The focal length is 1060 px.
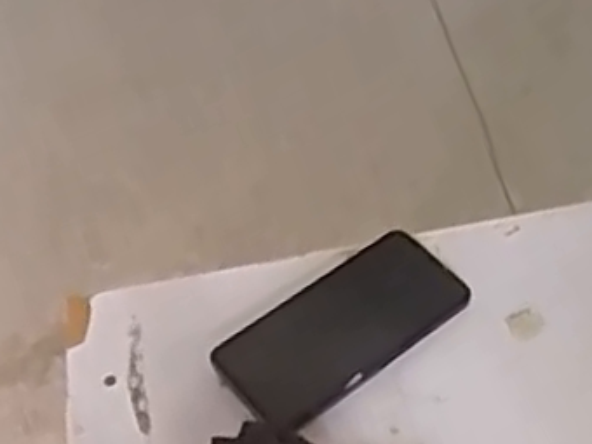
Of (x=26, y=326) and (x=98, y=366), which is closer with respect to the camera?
(x=98, y=366)

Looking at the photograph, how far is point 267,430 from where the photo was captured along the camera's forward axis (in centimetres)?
57.8

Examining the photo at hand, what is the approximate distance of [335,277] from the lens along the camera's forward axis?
720 mm

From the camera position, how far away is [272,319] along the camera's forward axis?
2.302 ft

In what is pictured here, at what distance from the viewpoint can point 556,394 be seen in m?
0.666

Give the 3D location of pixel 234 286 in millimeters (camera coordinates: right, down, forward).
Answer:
(-43, 45, 737)

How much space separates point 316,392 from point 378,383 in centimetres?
4.3

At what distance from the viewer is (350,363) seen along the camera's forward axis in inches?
26.60

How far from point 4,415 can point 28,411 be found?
39 millimetres

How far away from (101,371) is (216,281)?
99mm

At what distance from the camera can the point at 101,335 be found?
72.1cm

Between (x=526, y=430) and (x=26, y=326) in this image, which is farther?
(x=26, y=326)

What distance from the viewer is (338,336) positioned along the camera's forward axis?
0.690 m

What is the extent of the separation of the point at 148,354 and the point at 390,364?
0.531 feet

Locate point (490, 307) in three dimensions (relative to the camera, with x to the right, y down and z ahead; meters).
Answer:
(0.131, 0.058, 0.707)

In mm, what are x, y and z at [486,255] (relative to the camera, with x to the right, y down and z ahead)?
(133, 23, 729)

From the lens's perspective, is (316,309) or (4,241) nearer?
(316,309)

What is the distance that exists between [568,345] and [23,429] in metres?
1.057

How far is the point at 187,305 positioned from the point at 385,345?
0.142 metres

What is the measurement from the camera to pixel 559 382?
2.201 feet

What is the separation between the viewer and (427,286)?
70.3cm

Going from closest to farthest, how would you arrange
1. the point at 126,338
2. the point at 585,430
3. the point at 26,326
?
the point at 585,430
the point at 126,338
the point at 26,326

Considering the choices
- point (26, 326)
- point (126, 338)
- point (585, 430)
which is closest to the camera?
point (585, 430)
